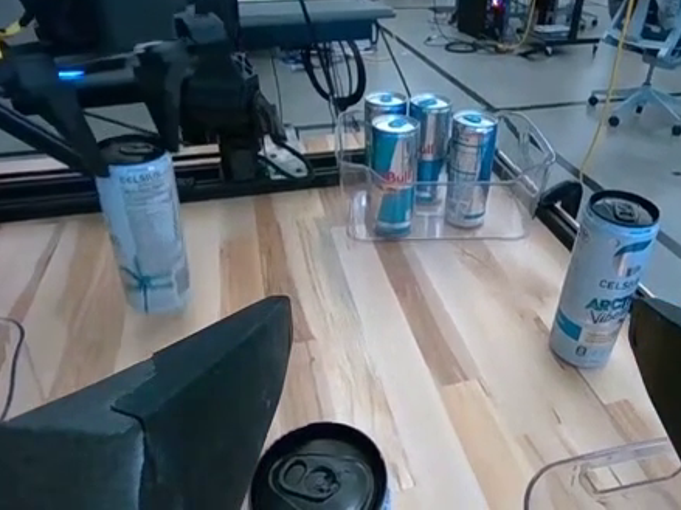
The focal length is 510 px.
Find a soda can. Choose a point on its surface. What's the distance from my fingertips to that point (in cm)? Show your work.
Where the fingertips would meet: pixel (462, 320), depth ≈ 10.9 cm
Soda can: pixel (618, 230), depth ≈ 37.7 cm
Forward = object depth - fingertip depth = 37.7 - 10.9 = 26.8 cm
Right of the fingertips ≈ 14.3 cm
Down from the fingertips ≈ -2.1 cm
Straight-line distance = √(forward² + right² + down²) = √(26.8² + 14.3² + (-2.1)²) = 30.4 cm
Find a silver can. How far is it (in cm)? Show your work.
Location: (473, 124)
Edges: (461, 227), (476, 112)
Apparent size = √((476 - 461)² + (227 - 112)²) = 116 px
Real size ≈ 14.2 cm
Distance = focal length × real size / apparent size = 510 × 14.2 / 116 = 62.4 cm
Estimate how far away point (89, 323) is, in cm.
47.7
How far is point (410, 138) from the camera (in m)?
0.555
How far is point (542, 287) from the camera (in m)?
0.554
